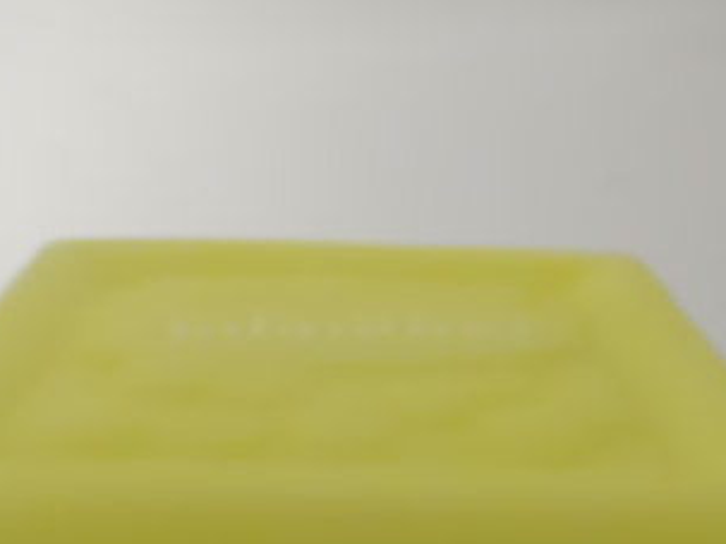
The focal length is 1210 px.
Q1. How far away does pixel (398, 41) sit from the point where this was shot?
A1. Roughly 0.352 m.

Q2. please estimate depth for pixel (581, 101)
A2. Roughly 0.357 m.

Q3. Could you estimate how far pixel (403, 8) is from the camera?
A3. Roughly 0.350 m.

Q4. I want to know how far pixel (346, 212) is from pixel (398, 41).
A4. Roughly 0.052 m.

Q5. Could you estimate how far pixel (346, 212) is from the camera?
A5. Roughly 0.365 m.

